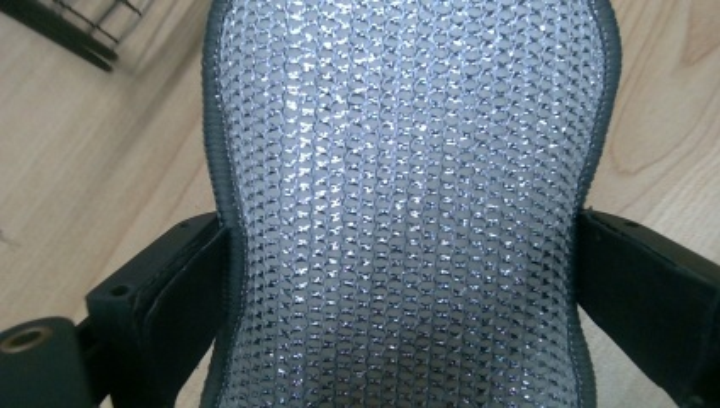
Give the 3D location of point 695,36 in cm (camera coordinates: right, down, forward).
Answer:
(11.1, -5.5, 12.1)

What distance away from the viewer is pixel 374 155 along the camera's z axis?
77 millimetres

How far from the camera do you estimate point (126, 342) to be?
57 mm

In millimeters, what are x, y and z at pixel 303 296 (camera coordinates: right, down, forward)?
(-12, 20, 80)

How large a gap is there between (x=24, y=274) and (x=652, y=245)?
0.636 feet

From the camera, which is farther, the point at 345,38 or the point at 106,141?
the point at 106,141

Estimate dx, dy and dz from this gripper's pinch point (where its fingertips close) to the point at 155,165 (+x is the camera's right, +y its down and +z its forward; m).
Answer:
(-0.084, -0.022, 0.020)

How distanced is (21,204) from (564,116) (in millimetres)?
182

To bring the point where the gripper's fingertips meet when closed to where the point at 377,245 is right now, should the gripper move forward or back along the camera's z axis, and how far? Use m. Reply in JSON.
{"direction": "back", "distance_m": 0.035}

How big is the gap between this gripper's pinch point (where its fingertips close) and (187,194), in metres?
0.07

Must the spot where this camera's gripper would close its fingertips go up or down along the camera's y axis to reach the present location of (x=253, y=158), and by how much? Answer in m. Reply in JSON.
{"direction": "up", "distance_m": 0.017}

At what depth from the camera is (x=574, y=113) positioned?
0.08 m

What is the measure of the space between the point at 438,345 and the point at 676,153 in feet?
0.35

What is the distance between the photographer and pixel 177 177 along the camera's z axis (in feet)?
0.44

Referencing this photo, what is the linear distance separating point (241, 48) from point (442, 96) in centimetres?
4.2

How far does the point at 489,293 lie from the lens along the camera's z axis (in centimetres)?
8.1

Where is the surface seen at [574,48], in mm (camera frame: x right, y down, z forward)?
(45, -33, 77)

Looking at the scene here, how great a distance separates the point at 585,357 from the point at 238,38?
4.09 inches

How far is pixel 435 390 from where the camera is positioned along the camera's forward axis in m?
0.08

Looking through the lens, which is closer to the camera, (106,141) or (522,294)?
(522,294)

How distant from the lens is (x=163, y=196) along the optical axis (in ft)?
0.44

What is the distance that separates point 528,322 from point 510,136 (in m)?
0.04

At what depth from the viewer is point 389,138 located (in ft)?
0.25

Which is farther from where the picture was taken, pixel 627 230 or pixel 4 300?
pixel 4 300

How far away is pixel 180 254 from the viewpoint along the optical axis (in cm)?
7.0
